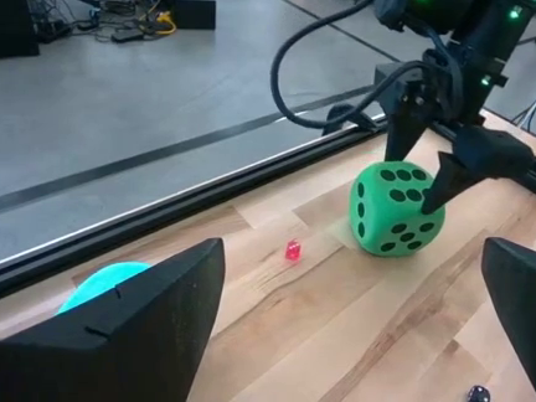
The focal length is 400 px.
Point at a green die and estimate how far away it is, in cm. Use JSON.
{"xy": [395, 228], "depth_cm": 41.1}
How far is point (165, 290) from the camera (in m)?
0.074
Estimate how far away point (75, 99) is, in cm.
200.5
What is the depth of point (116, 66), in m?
2.330
